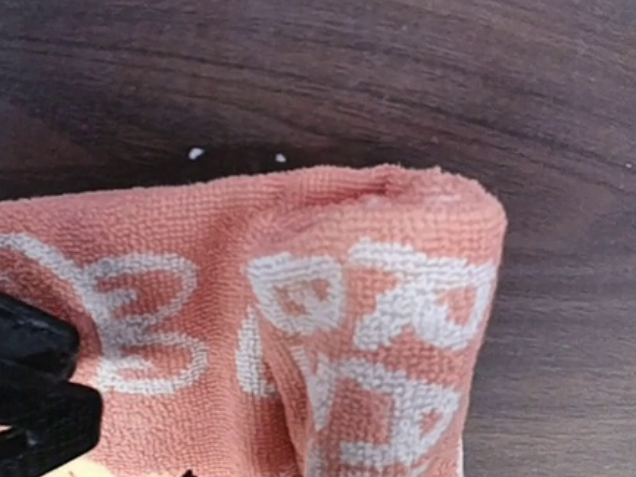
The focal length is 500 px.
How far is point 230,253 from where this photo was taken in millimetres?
106

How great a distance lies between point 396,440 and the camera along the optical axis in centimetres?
8.0

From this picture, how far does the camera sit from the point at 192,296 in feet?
0.35

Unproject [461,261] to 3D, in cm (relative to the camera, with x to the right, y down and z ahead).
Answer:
(2.3, 0.4, 8.0)

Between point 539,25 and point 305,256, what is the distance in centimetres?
9.9

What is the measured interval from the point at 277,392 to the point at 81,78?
0.10m

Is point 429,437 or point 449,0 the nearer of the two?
point 429,437

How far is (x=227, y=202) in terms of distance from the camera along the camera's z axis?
106mm

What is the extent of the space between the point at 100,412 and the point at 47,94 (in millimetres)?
87

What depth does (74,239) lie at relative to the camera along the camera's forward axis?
0.332ft

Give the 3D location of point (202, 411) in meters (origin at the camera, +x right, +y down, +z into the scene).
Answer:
(-0.027, 0.042, 0.113)

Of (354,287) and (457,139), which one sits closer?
(354,287)

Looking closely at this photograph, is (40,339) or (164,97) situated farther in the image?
(164,97)

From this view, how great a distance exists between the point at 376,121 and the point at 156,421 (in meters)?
0.09

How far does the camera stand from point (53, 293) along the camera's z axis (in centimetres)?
10.2

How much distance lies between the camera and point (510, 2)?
0.12 meters

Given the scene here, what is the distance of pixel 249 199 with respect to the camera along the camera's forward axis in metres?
0.11

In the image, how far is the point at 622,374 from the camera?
0.439ft

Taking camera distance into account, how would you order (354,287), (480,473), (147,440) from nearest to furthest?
(354,287)
(147,440)
(480,473)

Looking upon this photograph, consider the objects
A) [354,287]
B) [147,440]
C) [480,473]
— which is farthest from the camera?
[480,473]

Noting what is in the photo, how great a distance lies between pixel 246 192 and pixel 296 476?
6.7cm

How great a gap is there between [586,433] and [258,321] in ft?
0.37

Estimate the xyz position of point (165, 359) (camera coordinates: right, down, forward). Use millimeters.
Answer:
(-35, 29, 111)
